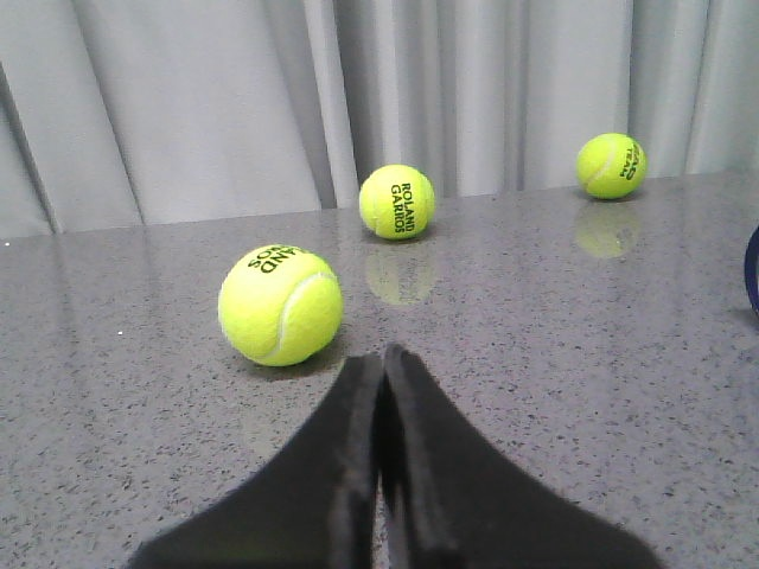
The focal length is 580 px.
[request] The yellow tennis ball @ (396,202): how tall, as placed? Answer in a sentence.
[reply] In this pose, the height of the yellow tennis ball @ (396,202) is 6.2 centimetres.
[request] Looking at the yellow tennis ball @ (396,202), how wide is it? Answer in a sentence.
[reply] The span of the yellow tennis ball @ (396,202) from edge to edge is 6.6 centimetres.
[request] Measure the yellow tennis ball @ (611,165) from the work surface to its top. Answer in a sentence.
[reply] The yellow tennis ball @ (611,165) stands 6.0 centimetres high.
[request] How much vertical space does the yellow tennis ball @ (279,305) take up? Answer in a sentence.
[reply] As it sits, the yellow tennis ball @ (279,305) is 6.5 centimetres tall.
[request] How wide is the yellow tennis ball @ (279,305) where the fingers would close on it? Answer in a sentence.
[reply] From the image, the width of the yellow tennis ball @ (279,305) is estimated at 6.7 centimetres.
